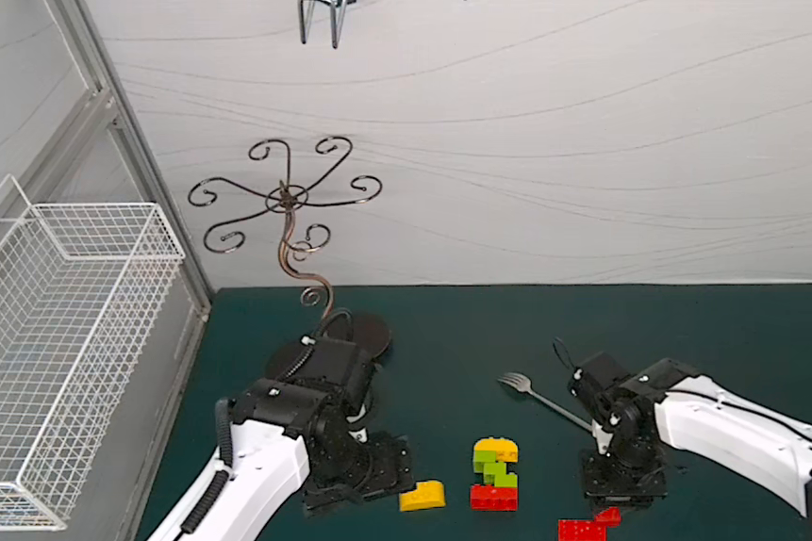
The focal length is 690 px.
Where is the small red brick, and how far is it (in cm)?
(486, 498), 95.9 cm
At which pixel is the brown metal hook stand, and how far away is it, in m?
(367, 337), 1.139 m
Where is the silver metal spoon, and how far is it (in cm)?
(511, 379), 110.7 cm
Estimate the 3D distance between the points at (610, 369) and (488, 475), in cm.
28.5
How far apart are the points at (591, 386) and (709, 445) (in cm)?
18.1
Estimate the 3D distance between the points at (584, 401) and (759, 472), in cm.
24.8
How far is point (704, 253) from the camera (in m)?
1.210
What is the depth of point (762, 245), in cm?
120.5
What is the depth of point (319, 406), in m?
0.577
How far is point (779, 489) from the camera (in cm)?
56.9
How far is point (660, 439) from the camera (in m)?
0.684
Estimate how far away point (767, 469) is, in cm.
57.7
